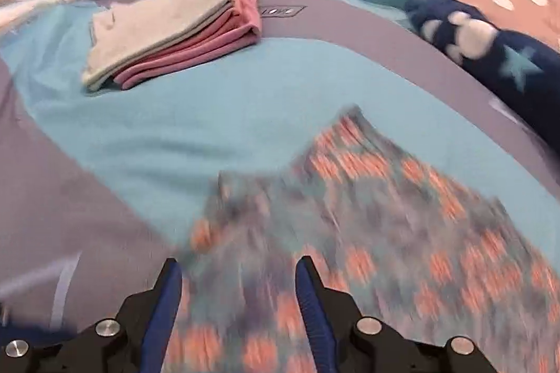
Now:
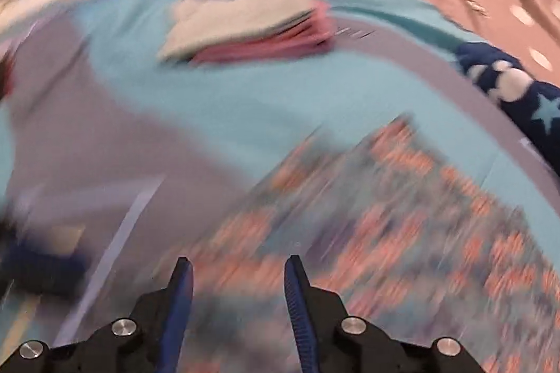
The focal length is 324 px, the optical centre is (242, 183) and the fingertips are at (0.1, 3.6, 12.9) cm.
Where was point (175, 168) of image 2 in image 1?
[99, 226]
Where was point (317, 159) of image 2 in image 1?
[244, 192]
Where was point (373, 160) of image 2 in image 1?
[314, 175]
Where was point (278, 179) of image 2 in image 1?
[200, 229]
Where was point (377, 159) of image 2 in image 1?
[318, 172]
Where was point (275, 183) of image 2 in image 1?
[196, 235]
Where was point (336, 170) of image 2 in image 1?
[269, 200]
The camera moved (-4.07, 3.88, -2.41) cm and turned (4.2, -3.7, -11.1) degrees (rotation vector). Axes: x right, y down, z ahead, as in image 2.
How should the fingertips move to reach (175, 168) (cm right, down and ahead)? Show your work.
In image 1: (99, 226)
Lens distortion: too large to triangulate
Depth ≈ 23.7 cm
Right of the camera = (x - centre x) * depth / focal length = (175 - 242) * 23.7 / 324 = -4.9 cm
Down from the camera = (y - centre y) * depth / focal length = (168 - 183) * 23.7 / 324 = -1.1 cm
From the fingertips = (right, down, depth) - fingertips = (-4.9, -1.1, 23.7) - (0.1, 3.6, 12.9) = (-5.0, -4.7, 10.8) cm
If I closed now, would that point be between the fingertips? no
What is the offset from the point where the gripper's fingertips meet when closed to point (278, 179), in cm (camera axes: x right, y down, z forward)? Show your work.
In image 1: (200, 229)
Lens distortion: small
With the camera's turn undone = (200, 229) rotated by (-4.2, 3.7, 11.1) degrees = (210, 246)
Parallax in x = 210 - 278 = -68 px
Pixels from centre = 210 - 242 = -32 px
Depth = (focal length * move right - pixels from centre * move ahead) / parallax = (324 * (-4.07) - (-32) * (-2.41)) / (-68) = (-1318.68 - 77.12) / (-68) = -1395.8 / (-68) = 20.5 cm
Right of the camera = (x - centre x) * depth / focal length = (278 - 242) * 20.5 / 324 = 2.3 cm
Down from the camera = (y - centre y) * depth / focal length = (179 - 183) * 20.5 / 324 = -0.3 cm
From the fingertips = (right, down, depth) - fingertips = (2.3, -0.3, 20.5) - (0.1, 3.6, 12.9) = (2.2, -3.9, 7.6) cm
If I closed now, would that point be between the fingertips? no
